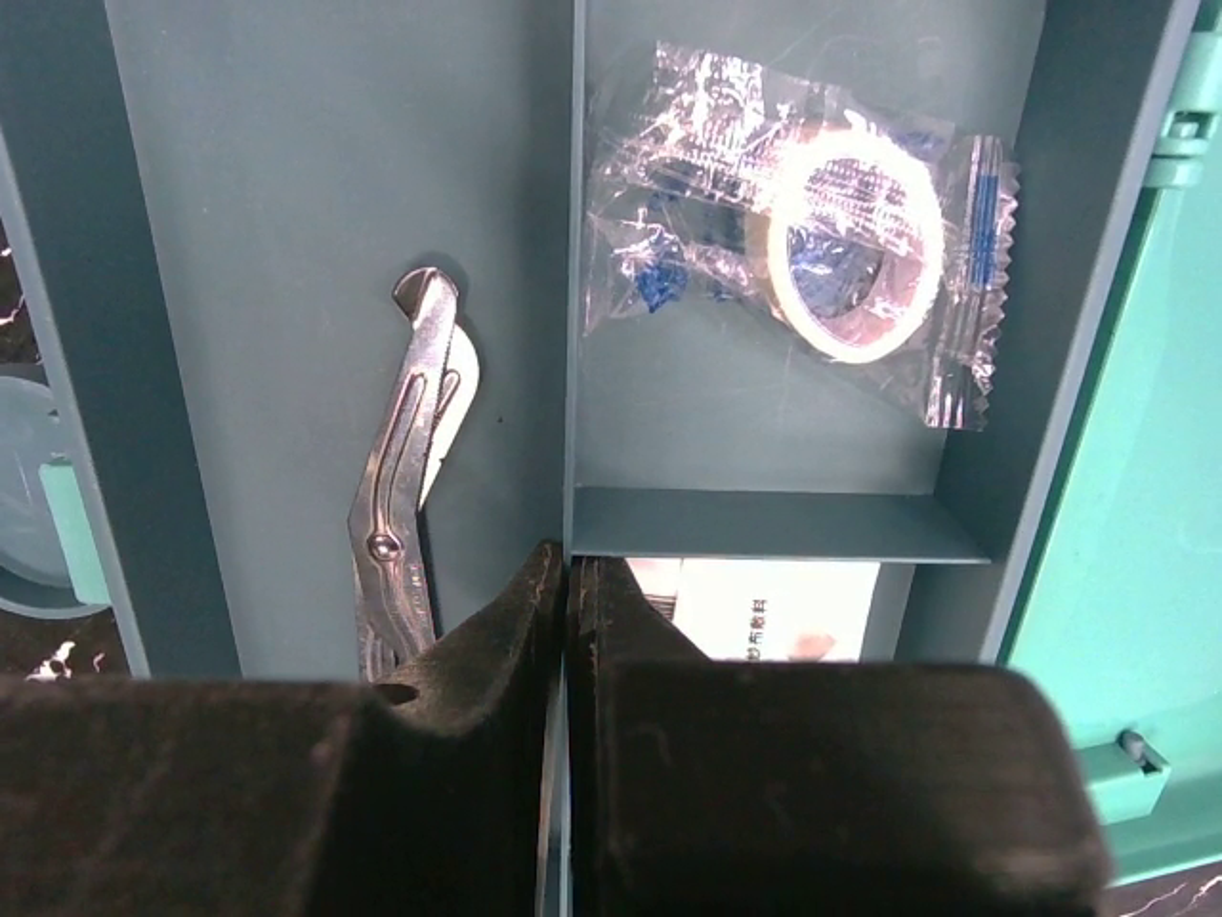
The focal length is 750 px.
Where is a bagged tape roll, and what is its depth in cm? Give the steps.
Position in the image: (846, 249)
Edge pixels: (809, 341), (889, 140)
Span in the image = sqrt((889 - 809)^2 + (341 - 140)^2) = 216 px
Actual span: about 3.1 cm
Distance = focal length * actual span / span in the image = 750 * 3.1 / 216 = 10.8 cm
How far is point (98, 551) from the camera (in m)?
0.123
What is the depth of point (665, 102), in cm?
10.5
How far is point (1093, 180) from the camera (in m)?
0.105
